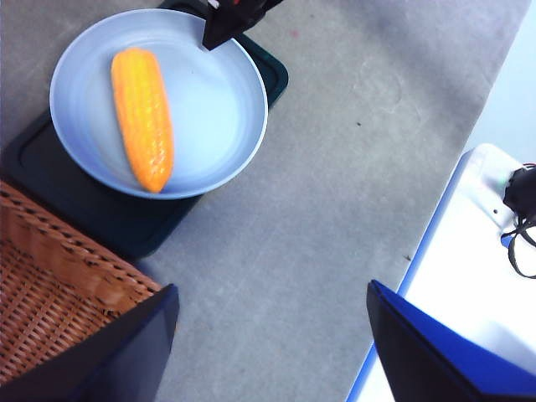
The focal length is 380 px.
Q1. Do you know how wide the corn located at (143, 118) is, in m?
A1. 0.047 m

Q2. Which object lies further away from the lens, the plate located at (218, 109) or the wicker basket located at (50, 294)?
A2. The plate

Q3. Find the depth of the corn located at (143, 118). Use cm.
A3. 35.2 cm

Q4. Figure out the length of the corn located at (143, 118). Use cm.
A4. 14.7 cm

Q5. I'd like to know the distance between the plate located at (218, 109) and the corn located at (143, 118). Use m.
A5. 0.087 m

